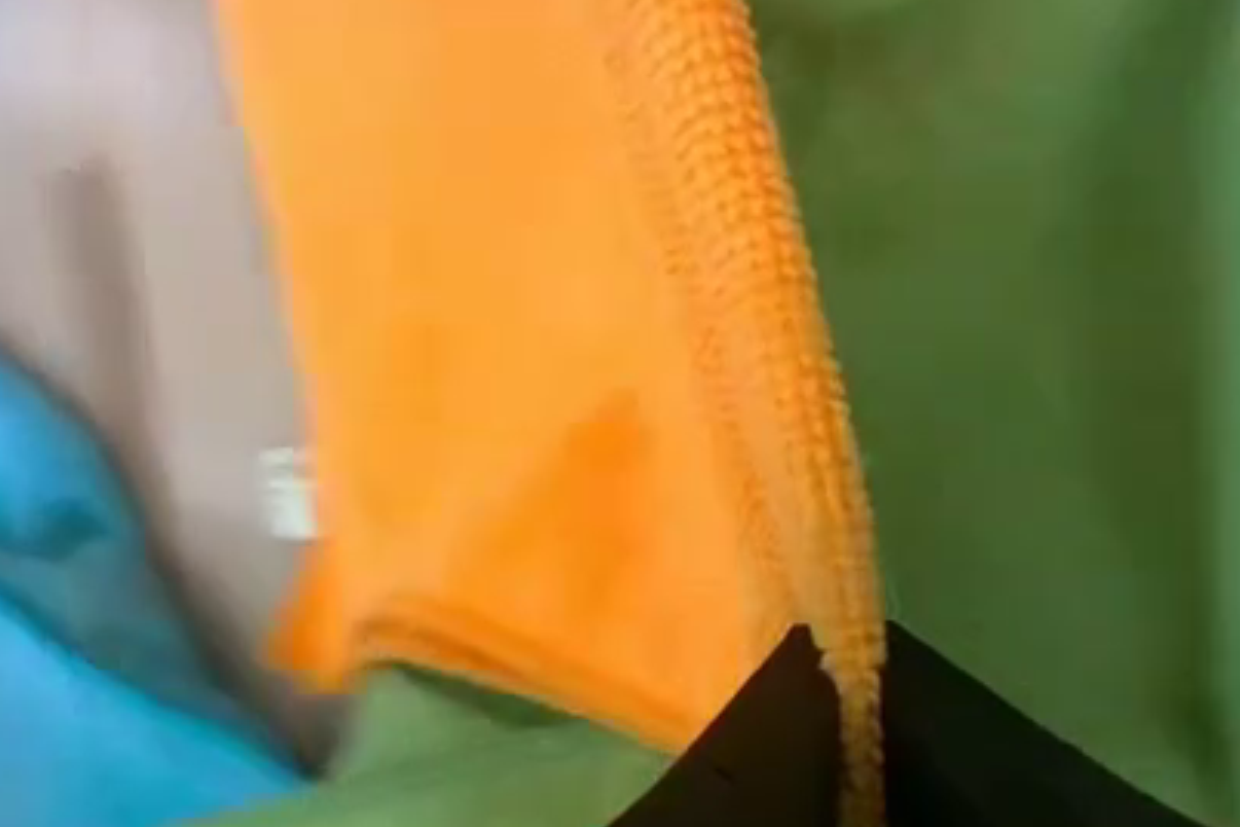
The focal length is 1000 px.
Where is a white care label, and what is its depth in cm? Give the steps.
Pixel: (288, 504)
Edge pixels: (288, 448), (288, 538)
Apparent size = 538 - 448 = 90 px
Real size ~ 2.2 cm
Depth = focal length * real size / apparent size = 1000 * 2.2 / 90 = 24.4 cm
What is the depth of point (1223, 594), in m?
0.139
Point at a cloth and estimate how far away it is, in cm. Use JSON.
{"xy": [1, 668], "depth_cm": 24.3}
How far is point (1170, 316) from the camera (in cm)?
14.1
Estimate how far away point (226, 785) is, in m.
0.224
